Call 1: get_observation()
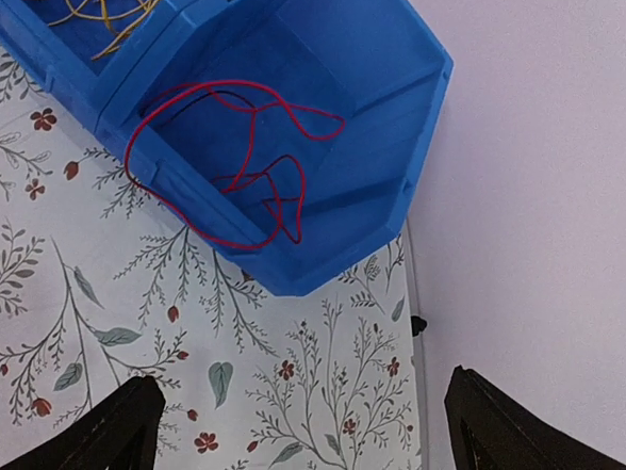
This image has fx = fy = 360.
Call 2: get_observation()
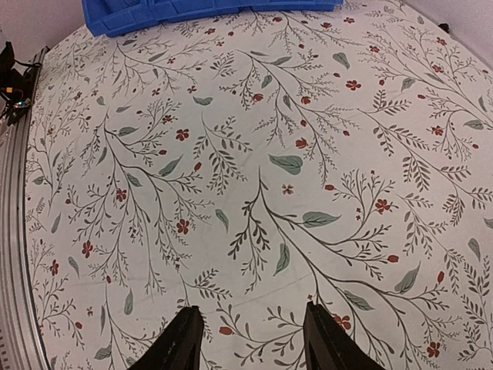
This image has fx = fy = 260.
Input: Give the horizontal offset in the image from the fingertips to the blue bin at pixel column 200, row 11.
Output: 7.4 cm left
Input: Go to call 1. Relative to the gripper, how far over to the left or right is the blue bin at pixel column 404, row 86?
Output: 9.4 cm right
